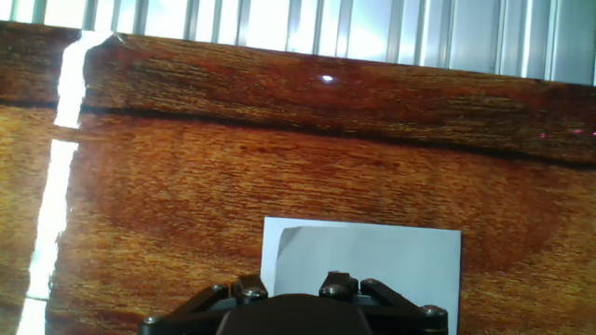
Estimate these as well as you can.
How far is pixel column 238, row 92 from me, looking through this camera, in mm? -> 327 mm.
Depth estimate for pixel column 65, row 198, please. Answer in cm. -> It's 32.3 cm away.
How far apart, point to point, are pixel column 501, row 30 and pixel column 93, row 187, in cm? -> It's about 33.9 cm.
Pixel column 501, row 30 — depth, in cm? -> Close to 33.1 cm.
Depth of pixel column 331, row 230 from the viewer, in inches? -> 12.6 in or so.
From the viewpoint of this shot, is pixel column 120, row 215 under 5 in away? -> No
